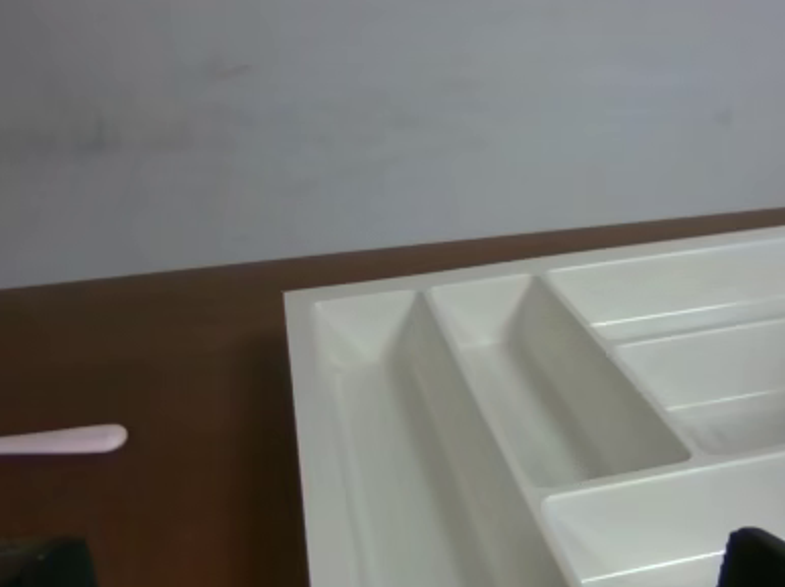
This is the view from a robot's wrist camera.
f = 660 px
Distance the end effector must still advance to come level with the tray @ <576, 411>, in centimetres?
About 25.3 cm, forward only.
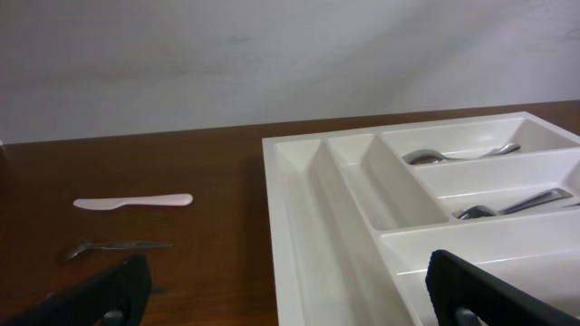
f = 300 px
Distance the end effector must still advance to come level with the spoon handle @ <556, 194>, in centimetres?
About 24.6 cm, forward only.
